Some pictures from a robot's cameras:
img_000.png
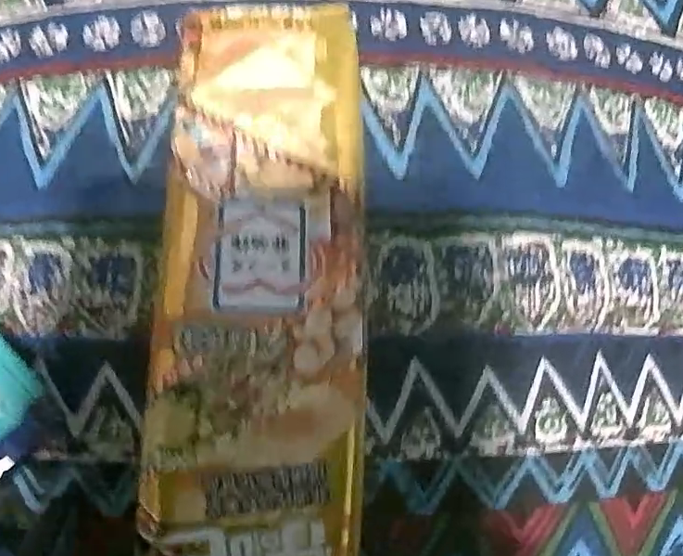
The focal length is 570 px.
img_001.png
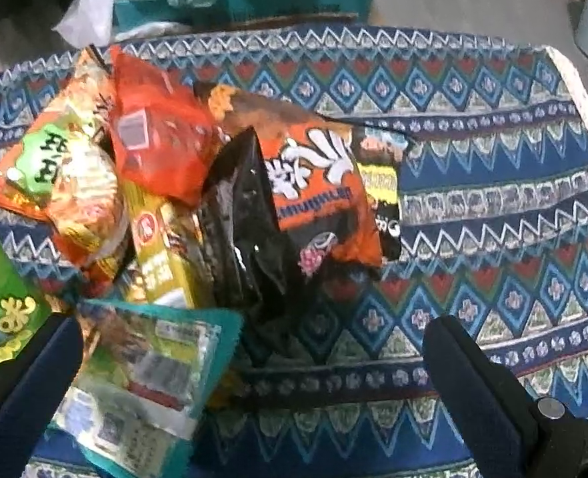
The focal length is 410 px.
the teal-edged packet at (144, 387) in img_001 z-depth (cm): 17.3
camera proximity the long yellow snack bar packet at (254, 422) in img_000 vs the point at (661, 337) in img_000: long yellow snack bar packet at (254, 422) in img_000
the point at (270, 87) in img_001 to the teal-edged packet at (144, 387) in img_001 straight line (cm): 27.6
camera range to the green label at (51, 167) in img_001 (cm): 25.3
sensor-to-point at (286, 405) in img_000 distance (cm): 9.7
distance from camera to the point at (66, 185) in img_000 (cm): 13.7
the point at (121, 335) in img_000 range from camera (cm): 12.8
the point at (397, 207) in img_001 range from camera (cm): 28.1
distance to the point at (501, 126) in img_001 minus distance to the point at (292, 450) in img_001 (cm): 11.5
